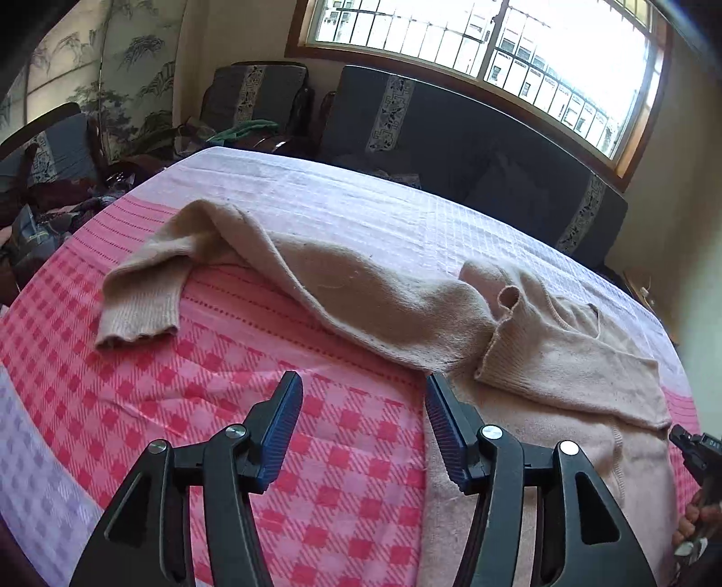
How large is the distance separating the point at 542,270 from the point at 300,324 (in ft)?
1.202

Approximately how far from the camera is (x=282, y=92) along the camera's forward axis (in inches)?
37.90

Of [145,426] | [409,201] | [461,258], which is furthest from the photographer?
[409,201]

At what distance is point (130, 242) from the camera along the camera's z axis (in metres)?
0.212

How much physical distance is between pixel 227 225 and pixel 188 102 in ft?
5.405

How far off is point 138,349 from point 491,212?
123.4 centimetres

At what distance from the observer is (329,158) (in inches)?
43.57

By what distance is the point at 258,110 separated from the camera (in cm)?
100.5

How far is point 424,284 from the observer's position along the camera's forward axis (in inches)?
8.94

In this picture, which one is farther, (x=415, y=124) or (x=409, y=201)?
(x=415, y=124)

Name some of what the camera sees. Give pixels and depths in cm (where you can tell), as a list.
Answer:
- beige knit sweater (564,361): 23.5 cm
- dark sofa (474,149): 95.4 cm
- large window (496,49)
- painted screen (104,81)
- pink bedcover (203,391): 15.0 cm

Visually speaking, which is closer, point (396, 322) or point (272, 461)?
point (272, 461)

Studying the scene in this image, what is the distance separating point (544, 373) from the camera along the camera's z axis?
0.218 metres

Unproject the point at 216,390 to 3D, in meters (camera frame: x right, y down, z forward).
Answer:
(-0.092, 0.054, 0.153)

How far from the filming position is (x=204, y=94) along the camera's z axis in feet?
3.145

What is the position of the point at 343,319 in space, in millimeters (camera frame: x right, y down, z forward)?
(-14, 10, 205)

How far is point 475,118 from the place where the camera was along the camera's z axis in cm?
88.4

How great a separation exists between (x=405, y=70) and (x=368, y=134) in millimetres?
405
